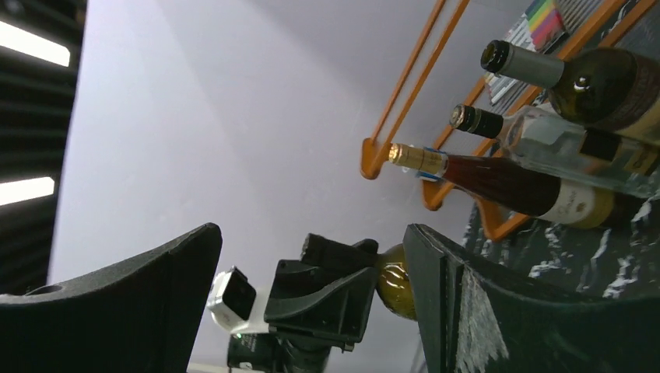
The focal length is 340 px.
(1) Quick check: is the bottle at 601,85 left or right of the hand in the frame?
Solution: Right
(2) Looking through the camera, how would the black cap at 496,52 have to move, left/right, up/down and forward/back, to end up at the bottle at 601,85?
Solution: Right by 9.4 cm, down by 3.1 cm and back by 0.3 cm
